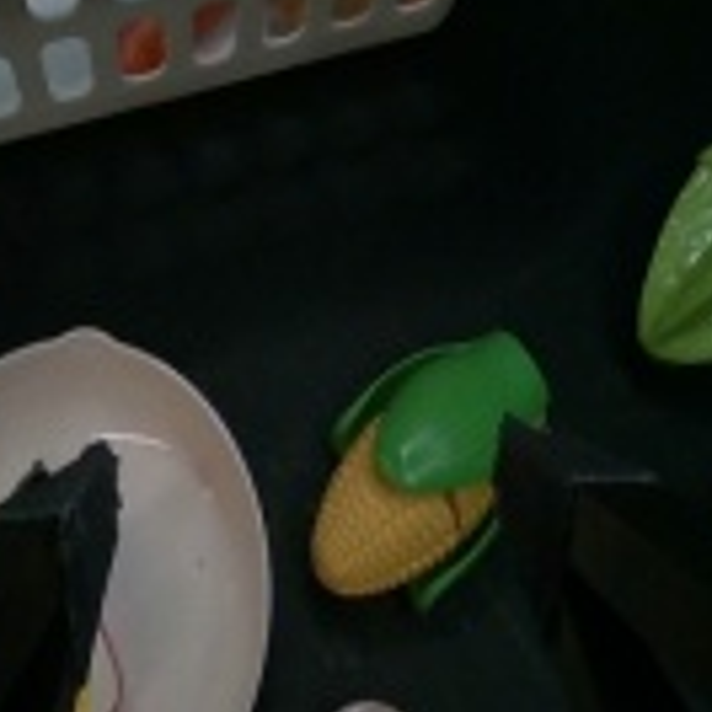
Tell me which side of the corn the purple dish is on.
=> The dish isn't purple but a pale pinkish white, and it's to the left of the corn.
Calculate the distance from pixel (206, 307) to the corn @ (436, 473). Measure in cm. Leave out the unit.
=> 10
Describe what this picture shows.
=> A toy ear of corn with green husks lies on a dark surface between dark gripper fingers, with a pale shallow dish on the left, a light green object on the right and part of a basket with holes at the top.
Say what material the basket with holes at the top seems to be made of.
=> Plastic, it seems
